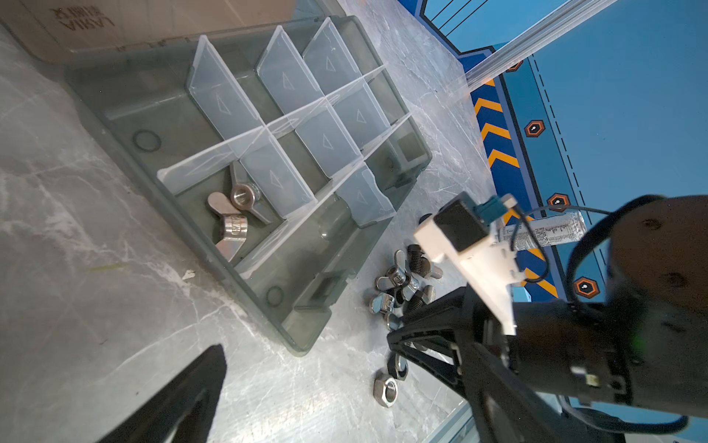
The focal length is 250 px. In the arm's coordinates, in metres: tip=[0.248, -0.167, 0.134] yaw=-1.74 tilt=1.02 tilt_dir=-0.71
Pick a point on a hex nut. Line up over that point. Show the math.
Hex nut: pixel (384, 385)
Going straight down, the gripper lands at: (233, 340)
Gap right in the picture ≈ 0.148 m
Gap up in the picture ≈ -0.046 m
Picture right, in the arm's axes = (cos(yaw), sin(yaw)) = (cos(-1.74), sin(-1.74)) = (-0.168, -0.986)
Picture up, in the arm's axes = (-sin(yaw), cos(yaw)) = (0.986, -0.168)
Move = gap right * picture right + gap up * picture up = 0.148 * (-0.168, -0.986) + (-0.046) * (0.986, -0.168) = (-0.070, -0.138) m
Goal = tip + move = (0.248, -0.167) + (-0.070, -0.138) = (0.178, -0.305) m
Length of the move = sqrt((-0.070)^2 + (-0.138)^2) = 0.155 m
Already lined up (within 0.02 m)? 0.155 >= 0.02, so no
